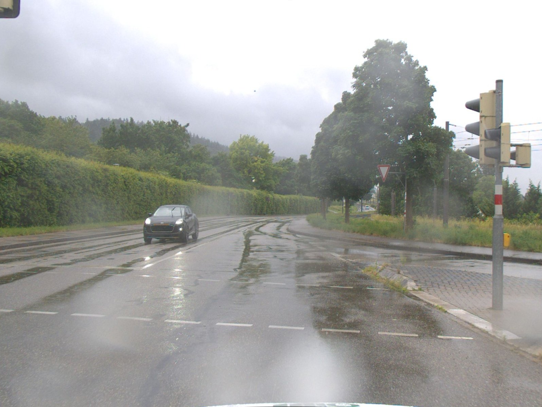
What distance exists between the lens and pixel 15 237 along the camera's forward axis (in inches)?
922

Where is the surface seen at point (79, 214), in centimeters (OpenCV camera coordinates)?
(-1156, 61, 3334)

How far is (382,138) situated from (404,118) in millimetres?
1392

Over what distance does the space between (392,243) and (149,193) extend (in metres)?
29.0

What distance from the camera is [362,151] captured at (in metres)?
26.5

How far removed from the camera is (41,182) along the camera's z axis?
92.9 feet

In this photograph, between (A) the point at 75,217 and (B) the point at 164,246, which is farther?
(A) the point at 75,217

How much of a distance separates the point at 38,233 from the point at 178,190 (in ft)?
108

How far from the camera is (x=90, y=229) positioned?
3165cm

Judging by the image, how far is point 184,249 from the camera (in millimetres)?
18824

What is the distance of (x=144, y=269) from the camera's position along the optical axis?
12857 millimetres

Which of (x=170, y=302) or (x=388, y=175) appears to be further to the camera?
(x=388, y=175)

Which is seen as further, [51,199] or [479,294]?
[51,199]

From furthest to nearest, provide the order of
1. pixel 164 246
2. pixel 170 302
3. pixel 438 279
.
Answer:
pixel 164 246 > pixel 438 279 > pixel 170 302

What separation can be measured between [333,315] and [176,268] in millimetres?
6218

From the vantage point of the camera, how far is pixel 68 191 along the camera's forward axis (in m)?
31.1

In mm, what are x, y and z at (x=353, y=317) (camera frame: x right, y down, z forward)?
(1150, 1515, 7596)

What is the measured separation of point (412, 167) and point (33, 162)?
736 inches

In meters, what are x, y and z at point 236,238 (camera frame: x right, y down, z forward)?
(-1.62, 1.57, 25.82)

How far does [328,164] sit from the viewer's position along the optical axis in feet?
121

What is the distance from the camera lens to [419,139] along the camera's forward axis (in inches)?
1022

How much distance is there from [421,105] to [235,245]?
11.4 m

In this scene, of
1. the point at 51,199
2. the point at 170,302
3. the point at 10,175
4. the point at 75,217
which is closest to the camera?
the point at 170,302
